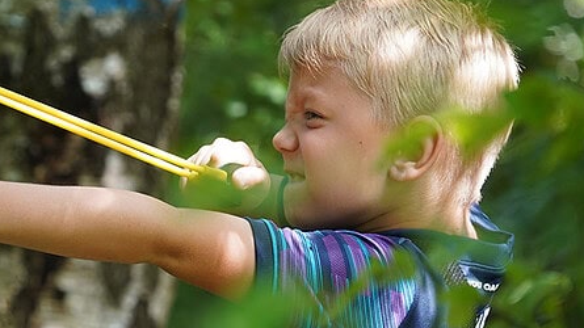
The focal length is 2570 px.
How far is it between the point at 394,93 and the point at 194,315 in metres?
4.32

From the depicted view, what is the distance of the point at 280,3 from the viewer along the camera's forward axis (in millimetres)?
8782

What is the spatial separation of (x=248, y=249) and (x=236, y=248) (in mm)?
22

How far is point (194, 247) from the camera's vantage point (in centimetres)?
331

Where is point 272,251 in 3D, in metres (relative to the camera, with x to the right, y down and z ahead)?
(-0.03, 0.11, 3.36)

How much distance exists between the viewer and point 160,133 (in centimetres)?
596

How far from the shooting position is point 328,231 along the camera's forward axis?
3570 mm

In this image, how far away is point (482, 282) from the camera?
3603 mm

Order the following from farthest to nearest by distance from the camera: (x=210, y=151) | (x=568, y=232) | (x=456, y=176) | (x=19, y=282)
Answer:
1. (x=19, y=282)
2. (x=210, y=151)
3. (x=456, y=176)
4. (x=568, y=232)

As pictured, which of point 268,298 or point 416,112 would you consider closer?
point 268,298

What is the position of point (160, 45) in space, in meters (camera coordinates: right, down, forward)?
(-0.30, -0.27, 5.92)

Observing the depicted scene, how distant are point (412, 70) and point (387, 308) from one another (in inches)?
17.3

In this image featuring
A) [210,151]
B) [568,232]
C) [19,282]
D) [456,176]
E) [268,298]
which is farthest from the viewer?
[19,282]

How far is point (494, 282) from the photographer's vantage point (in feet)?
12.0

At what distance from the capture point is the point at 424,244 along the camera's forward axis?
3.55 meters

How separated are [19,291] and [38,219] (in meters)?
2.52

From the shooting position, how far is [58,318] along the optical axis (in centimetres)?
576

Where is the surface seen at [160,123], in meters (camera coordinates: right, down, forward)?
(-0.30, -0.09, 5.95)

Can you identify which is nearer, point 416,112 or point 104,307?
point 416,112

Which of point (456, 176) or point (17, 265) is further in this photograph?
point (17, 265)

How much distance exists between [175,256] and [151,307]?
270 cm

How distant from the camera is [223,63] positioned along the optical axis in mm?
8320

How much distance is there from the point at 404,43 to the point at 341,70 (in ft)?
0.37
